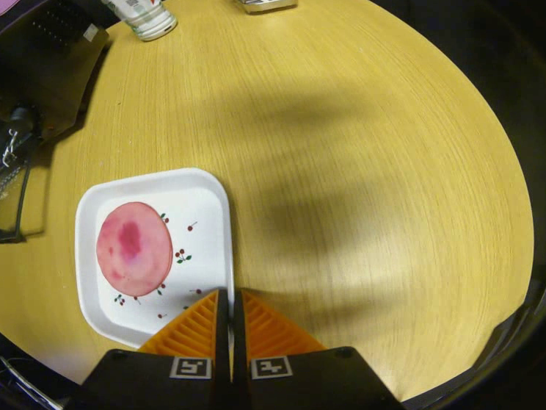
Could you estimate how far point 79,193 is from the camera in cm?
20.4

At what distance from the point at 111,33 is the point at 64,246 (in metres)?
0.457

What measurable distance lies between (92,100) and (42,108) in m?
0.092

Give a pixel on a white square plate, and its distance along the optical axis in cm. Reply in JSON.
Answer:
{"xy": [199, 217], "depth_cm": 17.3}

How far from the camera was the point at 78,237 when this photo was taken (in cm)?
16.8

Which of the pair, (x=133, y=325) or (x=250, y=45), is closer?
(x=133, y=325)

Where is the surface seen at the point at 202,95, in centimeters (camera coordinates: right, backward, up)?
(-6.3, -19.9, 12.0)

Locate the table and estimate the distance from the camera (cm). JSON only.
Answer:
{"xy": [345, 181], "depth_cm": 16.8}

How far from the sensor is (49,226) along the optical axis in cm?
20.4

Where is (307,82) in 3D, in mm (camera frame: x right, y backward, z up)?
(35, -185, 121)

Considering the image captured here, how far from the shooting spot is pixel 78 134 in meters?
0.222

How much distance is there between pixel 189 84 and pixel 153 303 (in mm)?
237

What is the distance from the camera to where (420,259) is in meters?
0.151

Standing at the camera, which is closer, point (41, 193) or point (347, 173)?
point (347, 173)

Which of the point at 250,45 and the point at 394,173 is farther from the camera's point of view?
the point at 250,45

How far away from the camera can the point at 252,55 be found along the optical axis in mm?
200

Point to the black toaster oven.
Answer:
(43, 64)

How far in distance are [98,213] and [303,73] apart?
24.5 centimetres

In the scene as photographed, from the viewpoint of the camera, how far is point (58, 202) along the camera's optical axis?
0.208 m

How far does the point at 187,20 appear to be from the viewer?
232 millimetres
